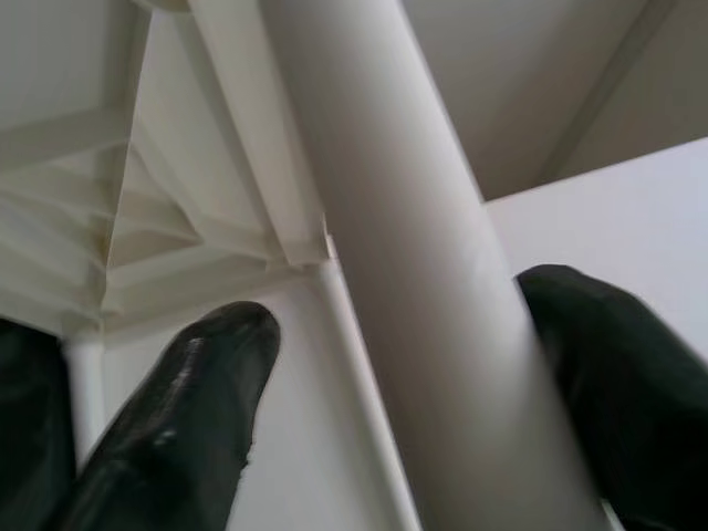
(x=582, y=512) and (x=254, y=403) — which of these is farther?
(x=254, y=403)

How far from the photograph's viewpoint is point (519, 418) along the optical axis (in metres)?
0.064

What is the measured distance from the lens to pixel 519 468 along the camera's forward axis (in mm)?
61

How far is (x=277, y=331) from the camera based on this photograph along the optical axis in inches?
3.73

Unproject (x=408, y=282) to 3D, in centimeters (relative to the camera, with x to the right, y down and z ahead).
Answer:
(0.9, 0.4, 7.0)

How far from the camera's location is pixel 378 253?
0.232ft

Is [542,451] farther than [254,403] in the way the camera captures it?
No

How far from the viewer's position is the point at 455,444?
0.063 meters

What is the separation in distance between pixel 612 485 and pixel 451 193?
5.1 centimetres

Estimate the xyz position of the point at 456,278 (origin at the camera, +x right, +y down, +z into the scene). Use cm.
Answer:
(1.7, 0.3, 7.2)

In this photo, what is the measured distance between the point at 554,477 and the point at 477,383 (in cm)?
1.7

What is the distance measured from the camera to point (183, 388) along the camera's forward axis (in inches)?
2.38

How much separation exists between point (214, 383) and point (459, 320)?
39 mm

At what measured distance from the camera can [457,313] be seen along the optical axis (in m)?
0.069

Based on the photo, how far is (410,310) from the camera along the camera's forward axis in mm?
69

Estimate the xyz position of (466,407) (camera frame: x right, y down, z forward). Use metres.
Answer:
(0.016, 0.021, 0.065)

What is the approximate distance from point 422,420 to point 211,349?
33mm

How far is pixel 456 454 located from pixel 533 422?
0.012 metres

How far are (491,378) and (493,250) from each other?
0.024 m

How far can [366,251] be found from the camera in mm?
71

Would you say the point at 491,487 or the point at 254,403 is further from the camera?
the point at 254,403
